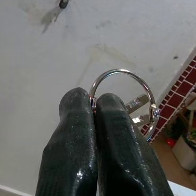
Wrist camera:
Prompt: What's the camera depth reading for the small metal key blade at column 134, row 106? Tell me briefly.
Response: Depth: 0.109 m.

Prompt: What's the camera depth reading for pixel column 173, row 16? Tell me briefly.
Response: Depth: 0.727 m.

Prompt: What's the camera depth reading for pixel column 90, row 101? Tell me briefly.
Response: Depth: 0.096 m.

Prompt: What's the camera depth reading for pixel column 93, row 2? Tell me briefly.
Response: Depth: 0.668 m.

